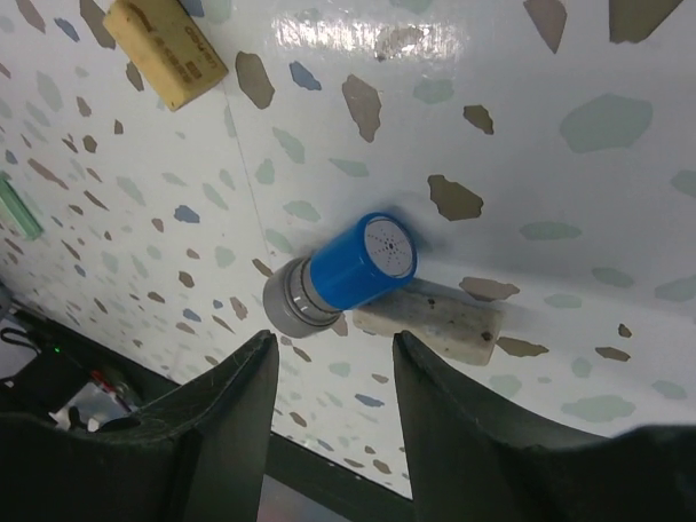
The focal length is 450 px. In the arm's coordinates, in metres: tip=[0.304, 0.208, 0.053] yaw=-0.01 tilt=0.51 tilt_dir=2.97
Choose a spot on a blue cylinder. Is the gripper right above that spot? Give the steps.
Blue cylinder: at (369, 261)
Where the gripper would land: (357, 301)
Error right in the image: about 0.003 m
Error up in the image: about 0.019 m
Image right, in the arm's axes = (cos(yaw), sin(yaw)) = (cos(-0.01), sin(-0.01)) = (1.000, -0.010)
Image up, in the arm's axes = (-sin(yaw), cos(yaw)) = (0.010, 1.000)
Move = error right * image right + error up * image up = 0.003 * (1.000, -0.010) + 0.019 * (0.010, 1.000) = (0.003, 0.019) m
Goal = tip + move = (0.304, 0.208) + (0.003, 0.019) = (0.307, 0.227) m
Distance to move = sqrt(0.003^2 + 0.019^2) = 0.019 m
Lined up (within 0.02 m)? 0.019 < 0.02, so yes
